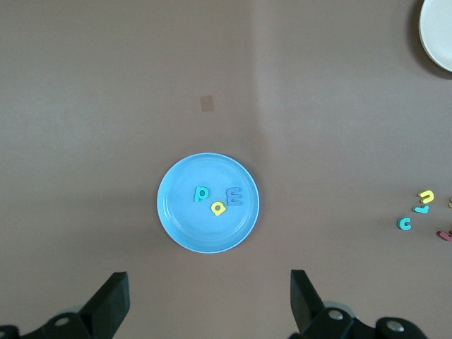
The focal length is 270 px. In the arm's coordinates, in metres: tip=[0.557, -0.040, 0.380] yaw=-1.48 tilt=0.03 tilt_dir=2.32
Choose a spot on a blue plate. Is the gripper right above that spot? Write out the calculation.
Blue plate: pixel (183, 227)
Spot straight below the gripper: (227, 183)
Gap right in the picture ≈ -0.091 m
Gap up in the picture ≈ -0.086 m
Picture right, in the arm's axes = (cos(yaw), sin(yaw)) = (cos(-1.48), sin(-1.48)) = (0.091, -0.996)
Picture up, in the arm's axes = (-sin(yaw), cos(yaw)) = (0.996, 0.091)
Move = gap right × picture right + gap up × picture up = -0.091 × (0.091, -0.996) + (-0.086) × (0.996, 0.091) = (-0.094, 0.083) m
Target = tip + move = (0.557, -0.040) + (-0.094, 0.083) = (0.463, 0.043) m
Distance to move = √((-0.094)² + 0.083²) = 0.125 m
Lined up (within 0.02 m)? 0.125 ≥ 0.02, so no
